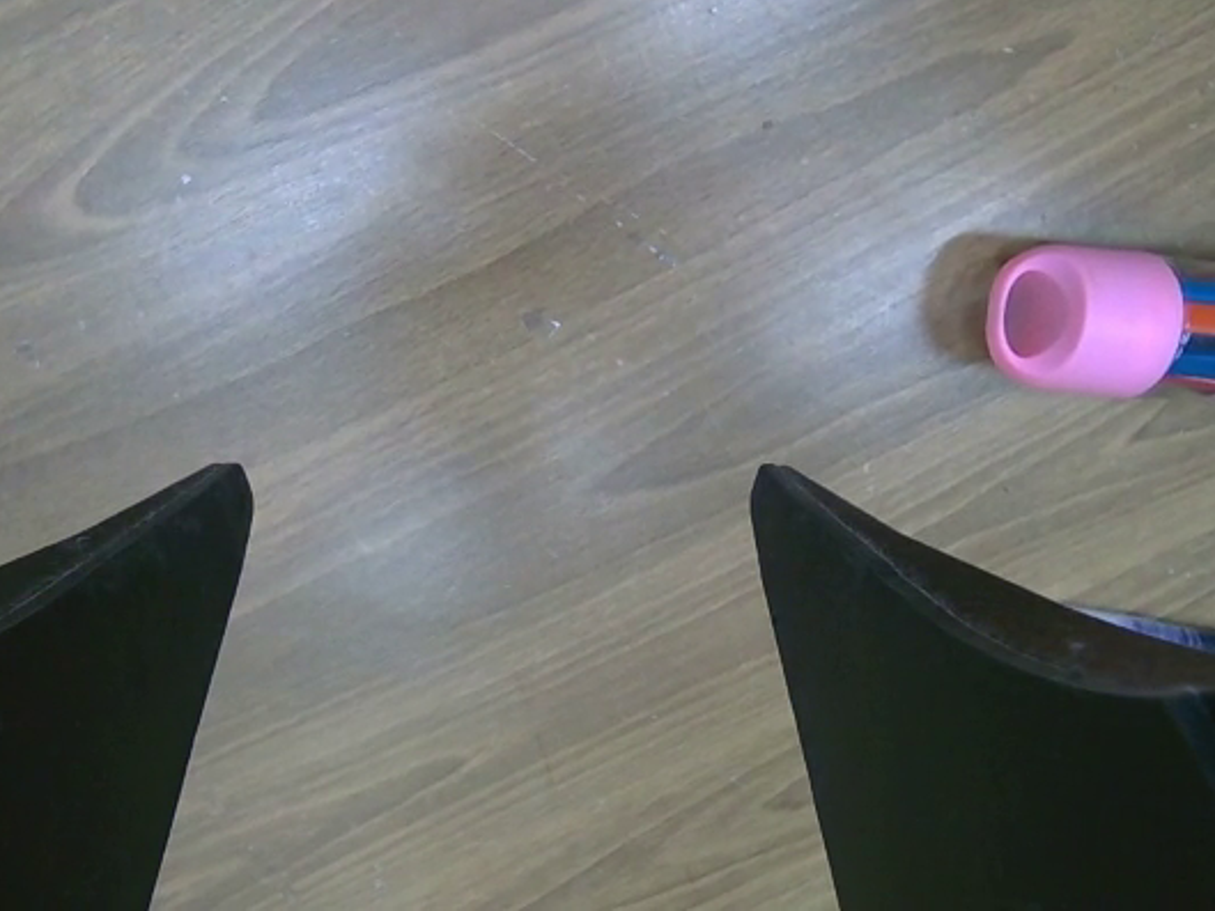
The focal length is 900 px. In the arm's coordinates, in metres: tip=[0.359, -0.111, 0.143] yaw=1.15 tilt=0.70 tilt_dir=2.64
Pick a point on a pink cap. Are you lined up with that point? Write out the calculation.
Pink cap: at (1085, 320)
Where the gripper would land if it went straight down: (488, 359)
Offset right in the image ≈ 0.160 m
Offset up in the image ≈ 0.015 m
Image right, in the arm's axes = (cos(yaw), sin(yaw)) = (cos(1.15), sin(1.15)) = (0.408, 0.913)
Image up, in the arm's axes = (-sin(yaw), cos(yaw)) = (-0.913, 0.408)
Move = offset right · image right + offset up · image up = 0.160 · (0.408, 0.913) + 0.015 · (-0.913, 0.408) = (0.052, 0.152) m
Target = tip + move = (0.359, -0.111) + (0.052, 0.152) = (0.411, 0.041) m
Length of the move = √(0.052² + 0.152²) = 0.161 m
Lined up (within 0.02 m)? 0.161 ≥ 0.02, so no
